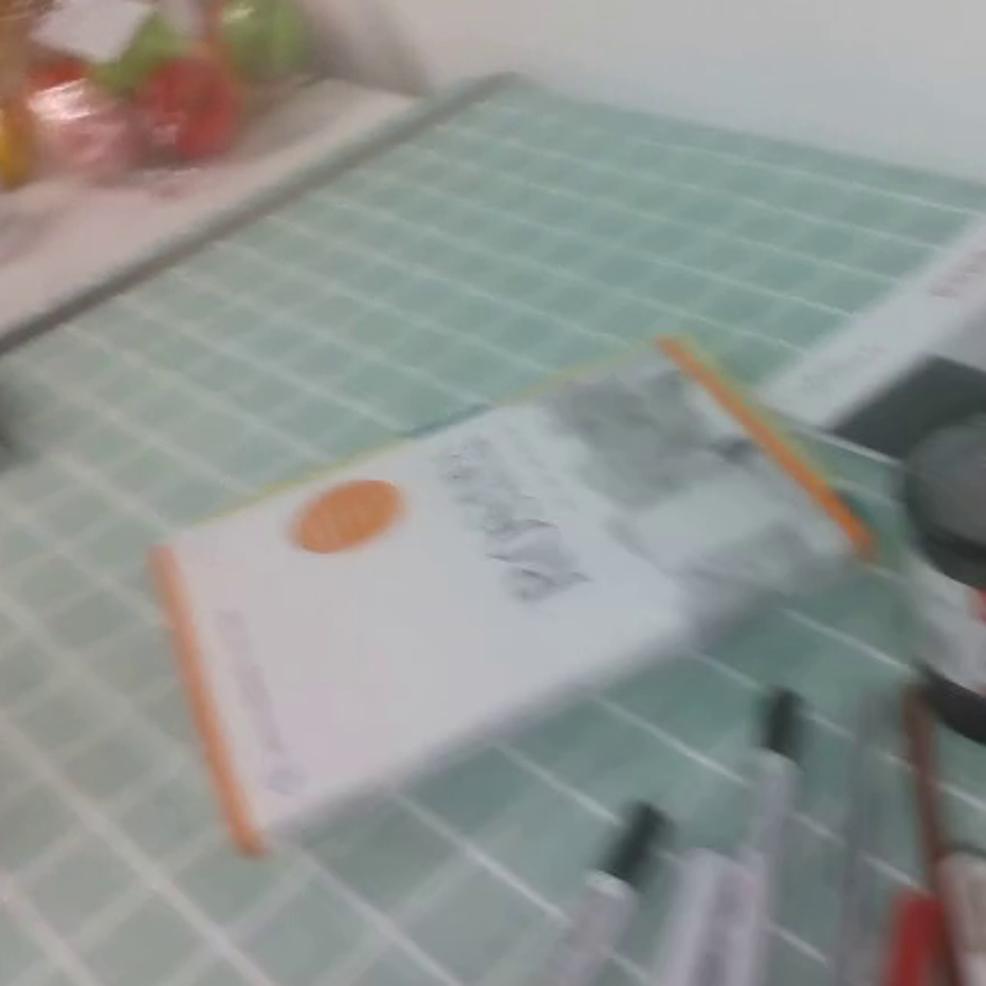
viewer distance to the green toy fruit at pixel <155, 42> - 112.0 centimeters
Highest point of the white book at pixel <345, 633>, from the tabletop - 4.4 centimeters
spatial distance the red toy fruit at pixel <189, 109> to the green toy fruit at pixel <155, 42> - 5.9 centimeters
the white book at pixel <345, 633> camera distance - 55.8 centimeters
